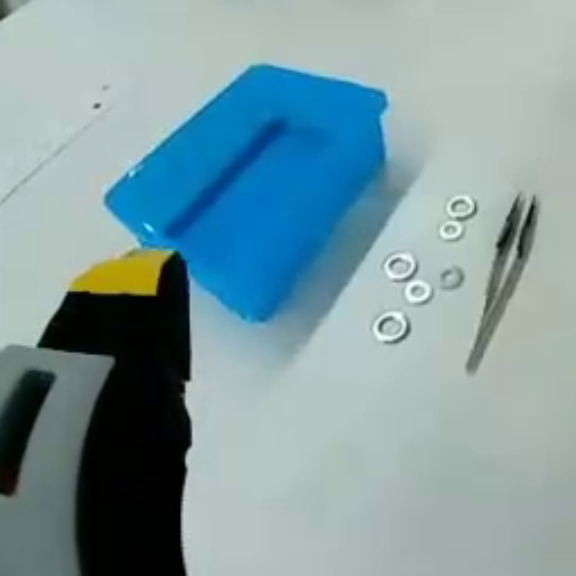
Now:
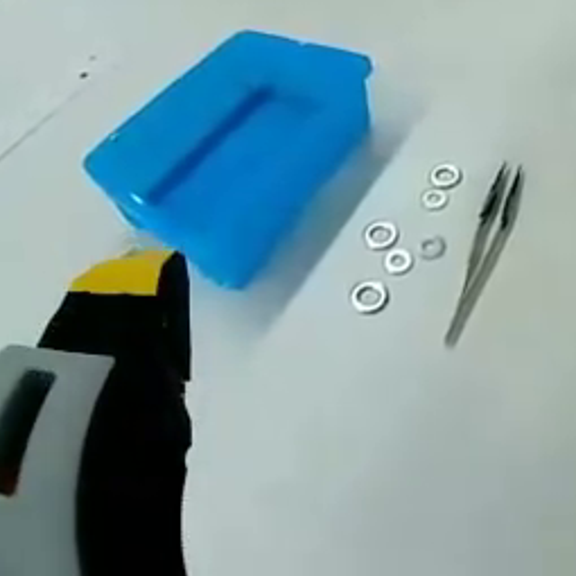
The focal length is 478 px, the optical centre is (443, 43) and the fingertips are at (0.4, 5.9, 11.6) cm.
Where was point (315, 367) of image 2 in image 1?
[338, 394]
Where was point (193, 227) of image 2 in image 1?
[212, 259]
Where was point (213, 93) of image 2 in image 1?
[229, 128]
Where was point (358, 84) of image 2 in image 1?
[372, 119]
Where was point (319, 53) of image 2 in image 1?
[333, 86]
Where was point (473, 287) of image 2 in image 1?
[492, 316]
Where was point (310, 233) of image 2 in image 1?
[330, 266]
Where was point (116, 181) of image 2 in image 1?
[136, 217]
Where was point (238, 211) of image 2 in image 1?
[257, 245]
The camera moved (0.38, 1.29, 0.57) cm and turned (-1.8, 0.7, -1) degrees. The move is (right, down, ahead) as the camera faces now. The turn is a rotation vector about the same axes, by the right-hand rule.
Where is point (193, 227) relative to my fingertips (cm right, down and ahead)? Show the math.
Same point in image 1: (212, 259)
Lens distortion: too large to triangulate
Depth by eye ≈ 24.4 cm
Right of the camera ≈ -15.0 cm
Down from the camera ≈ 11.0 cm
Offset = (right, down, depth) − fingertips = (-15.0, 11.0, 24.4) − (0.4, 5.9, 11.6) = (-15.4, 5.1, 12.8) cm
Between the fingers? no
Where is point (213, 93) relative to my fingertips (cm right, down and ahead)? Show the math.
Same point in image 1: (229, 128)
Lens distortion: too large to triangulate
Depth by eye ≈ 31.9 cm
Right of the camera ≈ -16.7 cm
Down from the camera ≈ 3.6 cm
Offset = (right, down, depth) − fingertips = (-16.7, 3.6, 31.9) − (0.4, 5.9, 11.6) = (-17.1, -2.3, 20.3) cm
Between the fingers? no
